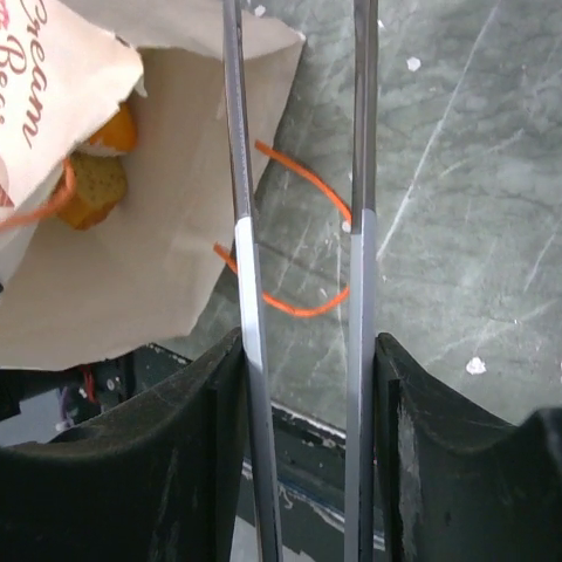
The fake bread @ [98, 187] should sit in the middle of the final image. Trimming is not allowed, only adding canvas: which side, left or right? left
With the camera held level facing north, which way from centre lies the fake bread @ [98, 187], east or west? west
